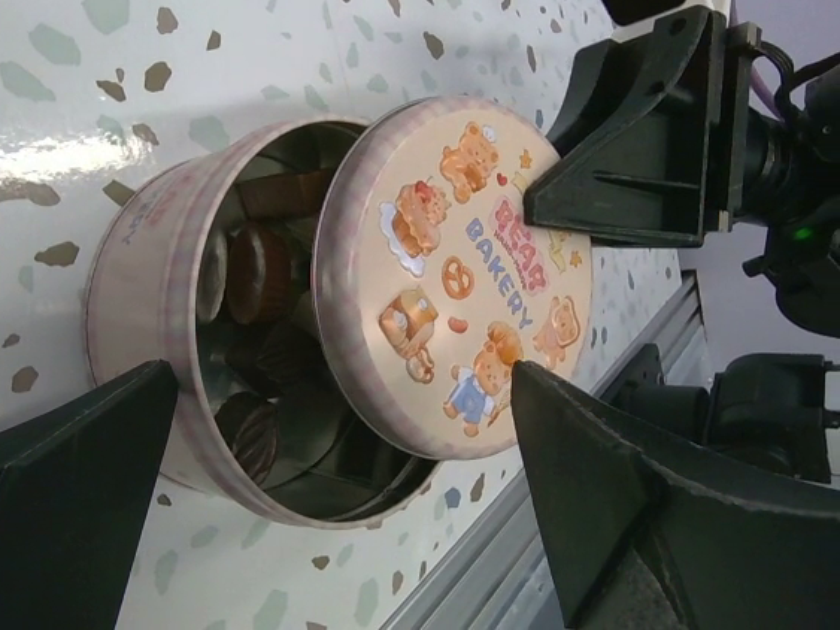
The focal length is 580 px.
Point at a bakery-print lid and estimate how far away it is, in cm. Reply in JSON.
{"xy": [460, 279], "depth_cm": 18.8}
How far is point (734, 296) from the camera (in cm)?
69.6
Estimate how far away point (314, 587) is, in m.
0.252
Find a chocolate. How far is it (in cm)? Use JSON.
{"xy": [258, 272], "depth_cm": 20.3}
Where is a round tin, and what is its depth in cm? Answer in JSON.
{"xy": [132, 317], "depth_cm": 16.1}
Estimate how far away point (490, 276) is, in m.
0.196
